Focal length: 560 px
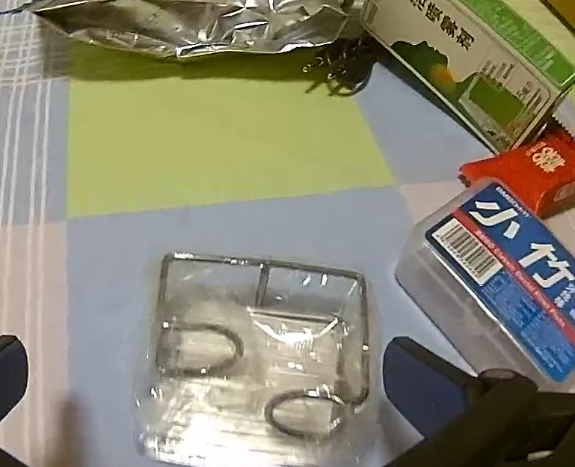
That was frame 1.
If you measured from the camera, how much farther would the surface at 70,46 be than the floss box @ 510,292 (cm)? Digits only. 9.5
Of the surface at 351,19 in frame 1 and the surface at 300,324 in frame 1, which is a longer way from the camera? surface at 351,19 in frame 1
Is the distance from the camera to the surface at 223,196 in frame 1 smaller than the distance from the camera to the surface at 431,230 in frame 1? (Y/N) N
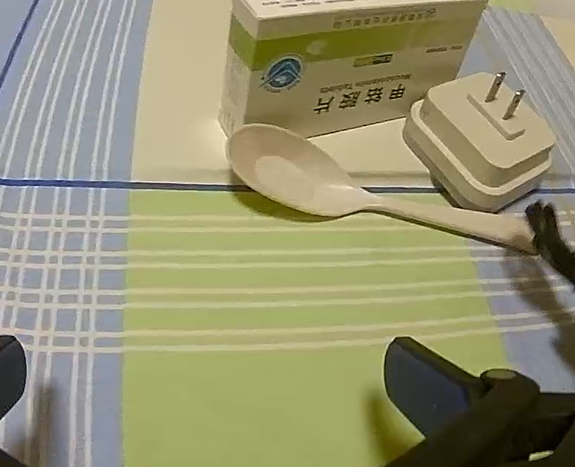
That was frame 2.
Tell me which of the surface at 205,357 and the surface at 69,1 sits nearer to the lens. surface at 205,357
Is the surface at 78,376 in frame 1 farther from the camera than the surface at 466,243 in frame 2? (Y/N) N
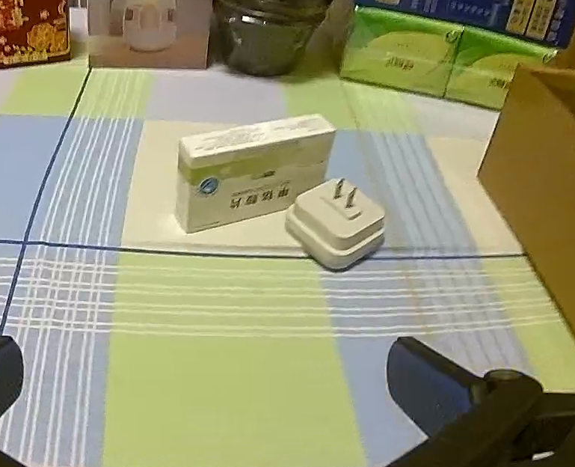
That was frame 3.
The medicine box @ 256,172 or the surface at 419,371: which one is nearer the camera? surface at 419,371
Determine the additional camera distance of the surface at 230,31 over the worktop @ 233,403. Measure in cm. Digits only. 23.9
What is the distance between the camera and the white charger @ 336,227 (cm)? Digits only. 39.7
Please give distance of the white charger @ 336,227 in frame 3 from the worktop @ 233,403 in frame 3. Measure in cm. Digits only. 14.9
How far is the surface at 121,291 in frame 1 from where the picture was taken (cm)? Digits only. 20.2
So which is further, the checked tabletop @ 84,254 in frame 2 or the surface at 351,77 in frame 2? surface at 351,77 in frame 2
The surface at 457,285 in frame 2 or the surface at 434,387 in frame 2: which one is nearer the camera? surface at 434,387 in frame 2
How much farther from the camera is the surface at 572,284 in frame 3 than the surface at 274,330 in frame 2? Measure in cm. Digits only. 20.0
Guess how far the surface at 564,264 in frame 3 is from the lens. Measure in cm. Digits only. 40.2
